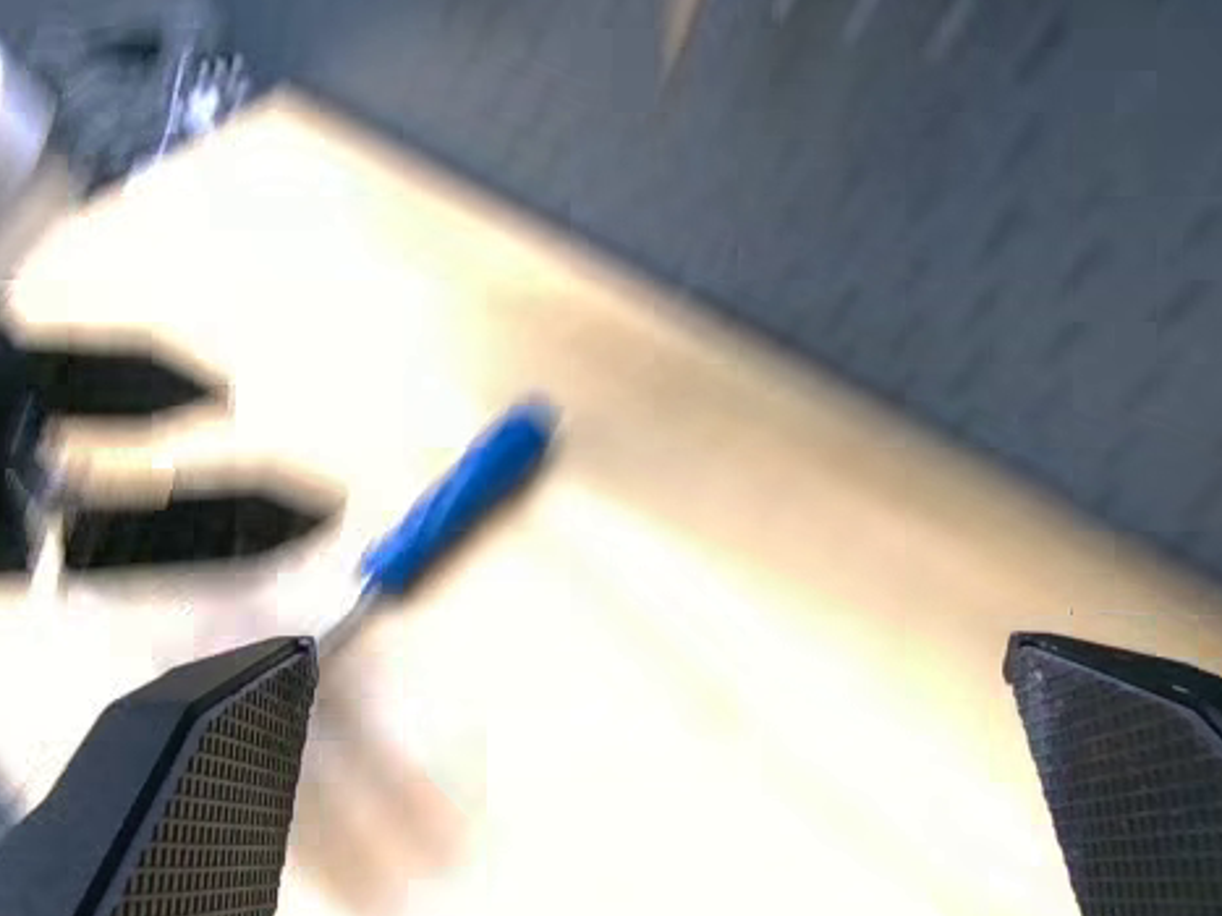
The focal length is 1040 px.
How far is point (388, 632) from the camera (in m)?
0.352
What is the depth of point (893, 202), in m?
0.320
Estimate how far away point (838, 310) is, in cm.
37.1
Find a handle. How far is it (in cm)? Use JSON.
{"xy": [508, 448], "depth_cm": 36.1}
